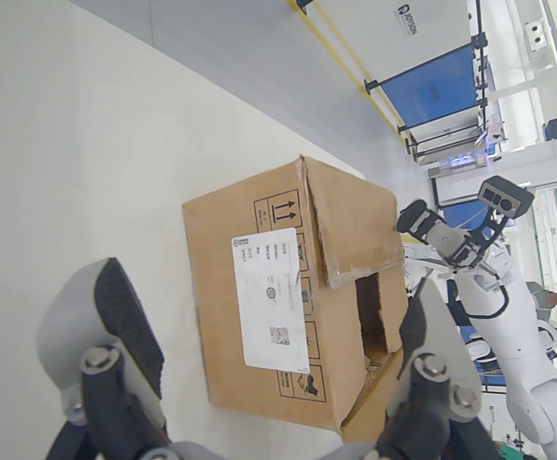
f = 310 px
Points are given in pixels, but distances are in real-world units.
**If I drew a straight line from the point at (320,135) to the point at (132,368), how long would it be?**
It comes to 2.294 metres.

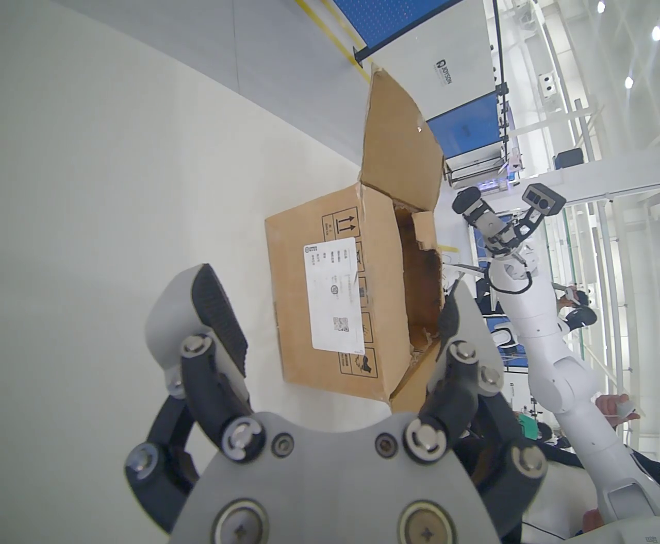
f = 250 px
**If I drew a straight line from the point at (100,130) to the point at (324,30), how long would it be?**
It comes to 2.164 metres.

